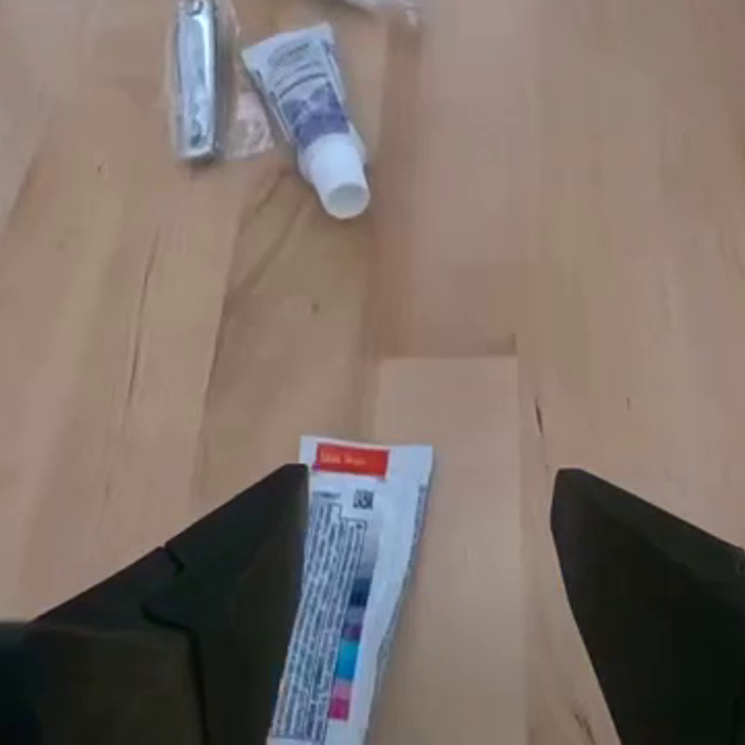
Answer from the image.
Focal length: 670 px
Distance and direction, both horizontal and vertical, from the gripper's aim to the tube seen at (292, 69)?
Approximately 4.3 cm to the left and 7.5 cm up.

How much farther forward along the gripper's axis is the tube seen at (292, 69) than the fingertips?
Approximately 17.0 cm.

